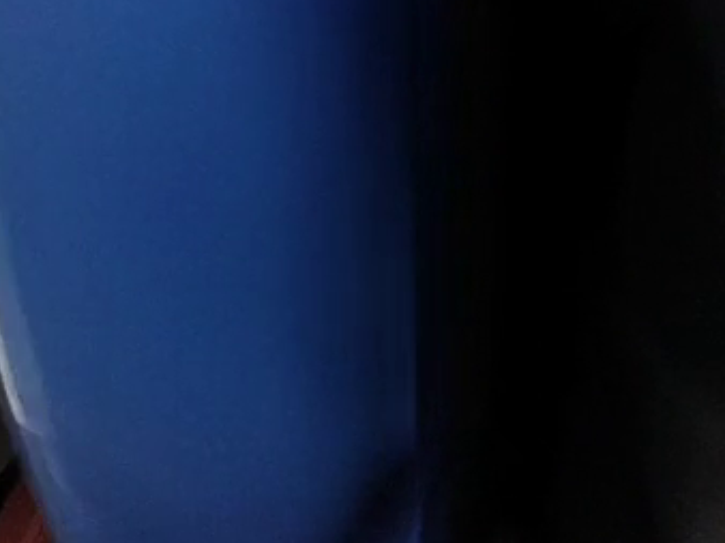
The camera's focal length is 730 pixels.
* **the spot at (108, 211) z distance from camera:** 5.6 centimetres
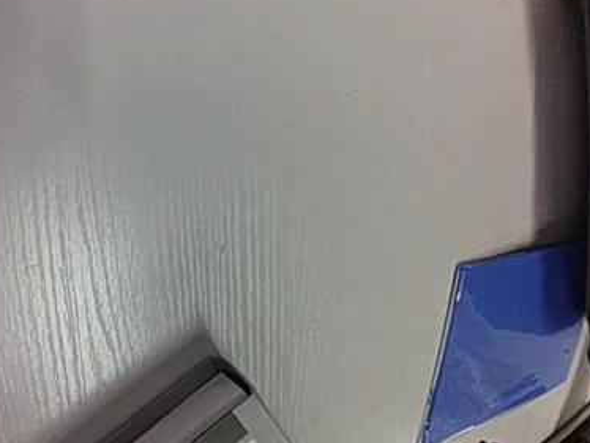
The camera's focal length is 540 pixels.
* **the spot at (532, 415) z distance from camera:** 53.5 centimetres
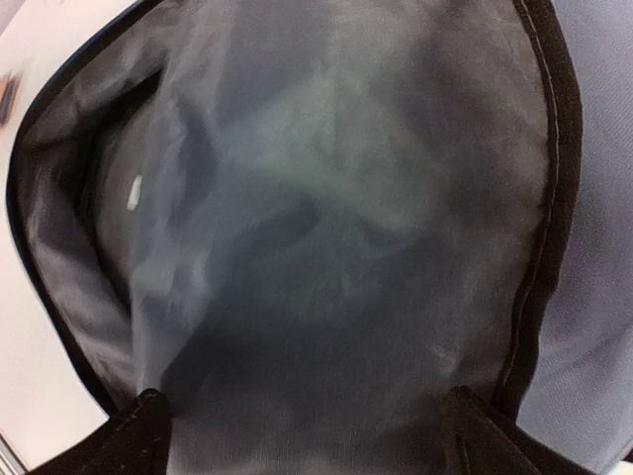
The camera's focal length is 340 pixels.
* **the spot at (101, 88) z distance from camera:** 20.1 centimetres
